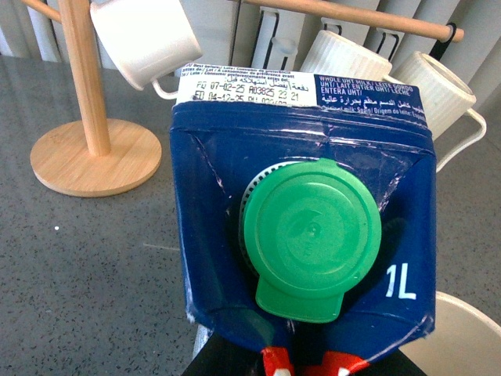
### Please work out how wide the green screw cap located at 309,234 is.
2.9 cm

### Which is farther out, the wooden stand located at 85,117 or the small white cup located at 144,35?
the wooden stand

### How far is the green screw cap located at 309,234 from me, looking through this camera?
6.7 cm

